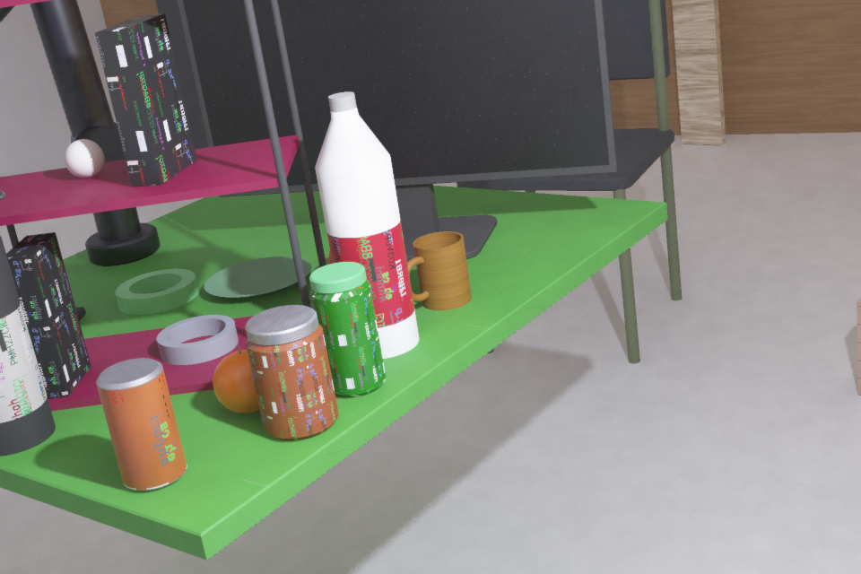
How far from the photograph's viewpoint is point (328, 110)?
176.9 cm

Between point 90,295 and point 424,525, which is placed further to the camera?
point 424,525

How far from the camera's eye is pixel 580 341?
3.02 m

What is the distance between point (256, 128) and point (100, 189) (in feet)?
1.45

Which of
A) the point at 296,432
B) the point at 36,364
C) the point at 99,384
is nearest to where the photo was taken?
the point at 99,384

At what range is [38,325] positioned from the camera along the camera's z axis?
1.41 metres

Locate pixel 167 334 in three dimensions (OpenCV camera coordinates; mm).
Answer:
(-332, 59, 1526)

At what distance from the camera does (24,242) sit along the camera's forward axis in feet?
4.70

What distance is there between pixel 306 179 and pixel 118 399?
457mm

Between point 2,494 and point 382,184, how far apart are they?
170.6 centimetres

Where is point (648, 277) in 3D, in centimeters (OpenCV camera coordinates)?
(60.5, -2.6, 335.1)

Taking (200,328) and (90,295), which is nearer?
(200,328)

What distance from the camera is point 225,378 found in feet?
4.34

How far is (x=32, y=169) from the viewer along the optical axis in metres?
5.28

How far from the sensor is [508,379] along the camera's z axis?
288.0cm

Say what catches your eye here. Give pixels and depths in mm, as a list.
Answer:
- bottle (367, 220): 1380 mm
- ball (84, 158): 1436 mm

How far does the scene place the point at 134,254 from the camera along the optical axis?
1922 mm

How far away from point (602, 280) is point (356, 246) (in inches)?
81.50
